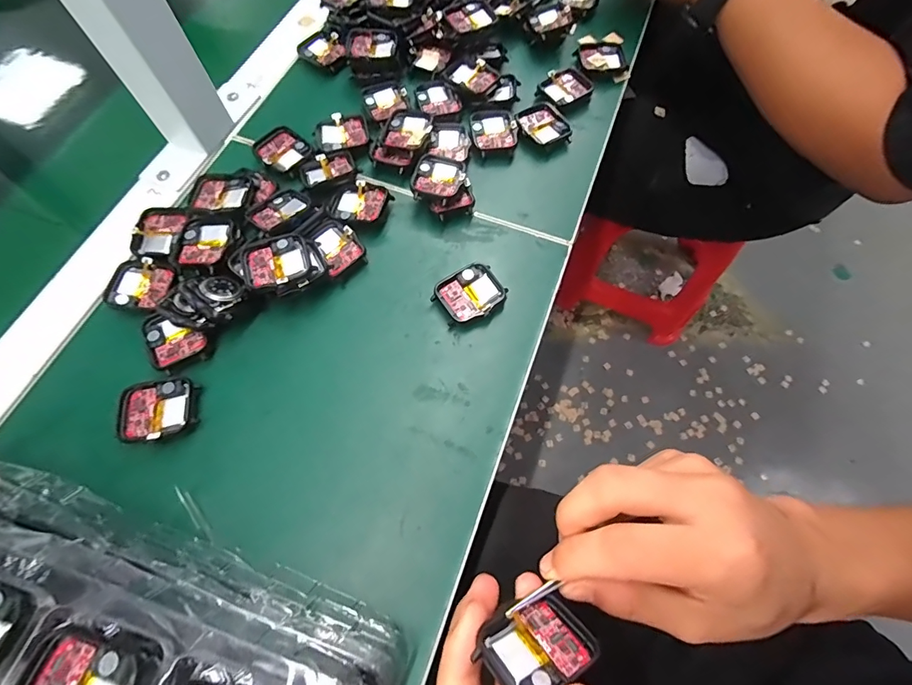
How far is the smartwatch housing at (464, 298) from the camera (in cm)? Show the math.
Edges: (445, 313), (493, 273)
True span ≈ 4.4 cm
Apparent span = √((493 − 445)² + (313 − 273)²) = 62 px
Focal length ≈ 420 px
Depth = focal length × true span / apparent span = 420 × 4.4 / 62 = 29.8 cm
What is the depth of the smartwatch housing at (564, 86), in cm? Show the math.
Edges: (548, 73), (589, 97)
True span ≈ 4.3 cm
Apparent span = √((589 − 548)² + (97 − 73)²) = 48 px
Depth = focal length × true span / apparent span = 420 × 4.3 / 48 = 37.6 cm
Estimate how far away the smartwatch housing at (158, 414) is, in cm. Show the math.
Edges: (117, 417), (198, 404)
True span ≈ 5.1 cm
Apparent span = √((198 − 117)² + (417 − 404)²) = 82 px
Depth = focal length × true span / apparent span = 420 × 5.1 / 82 = 26.1 cm
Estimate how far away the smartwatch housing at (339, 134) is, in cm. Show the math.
Edges: (315, 132), (368, 132)
True span ≈ 4.5 cm
Apparent span = 368 − 315 = 53 px
Depth = focal length × true span / apparent span = 420 × 4.5 / 53 = 35.7 cm
